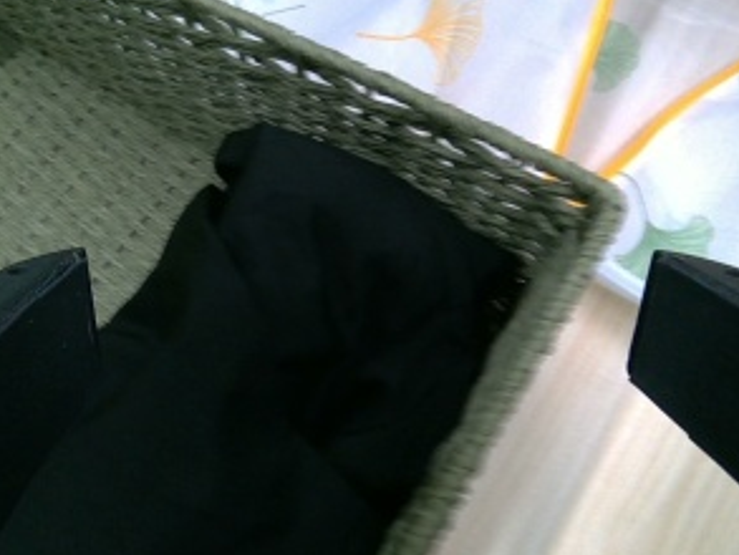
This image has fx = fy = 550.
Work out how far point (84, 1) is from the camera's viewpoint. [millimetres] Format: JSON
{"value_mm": 233}
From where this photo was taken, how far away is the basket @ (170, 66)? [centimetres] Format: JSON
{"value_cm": 24.1}
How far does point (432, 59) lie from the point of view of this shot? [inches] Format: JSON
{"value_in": 12.4}
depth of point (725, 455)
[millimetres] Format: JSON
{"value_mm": 80}
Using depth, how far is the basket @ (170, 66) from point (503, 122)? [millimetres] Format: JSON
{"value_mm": 173}
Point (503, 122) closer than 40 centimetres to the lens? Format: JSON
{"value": true}
